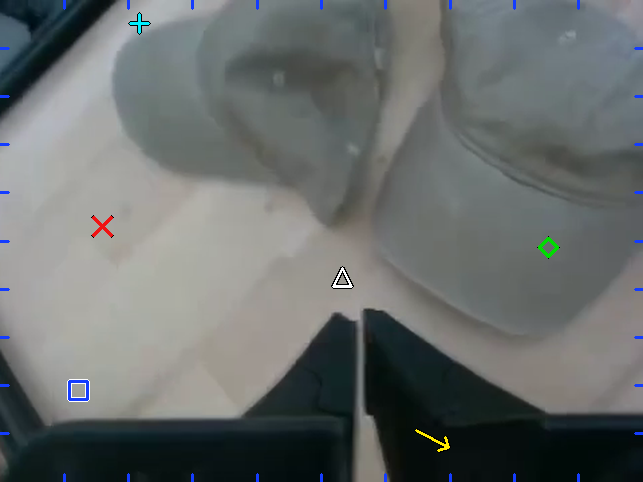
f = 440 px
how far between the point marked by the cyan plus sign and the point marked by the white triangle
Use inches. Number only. 11.7
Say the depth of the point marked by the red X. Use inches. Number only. 13.5
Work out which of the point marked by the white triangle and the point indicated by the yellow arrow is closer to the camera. point indicated by the yellow arrow
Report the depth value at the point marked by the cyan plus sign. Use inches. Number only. 15.1
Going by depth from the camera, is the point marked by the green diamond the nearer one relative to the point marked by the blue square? yes
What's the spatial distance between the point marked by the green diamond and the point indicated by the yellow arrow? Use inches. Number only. 8.2
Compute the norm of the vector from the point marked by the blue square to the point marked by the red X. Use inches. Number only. 4.9
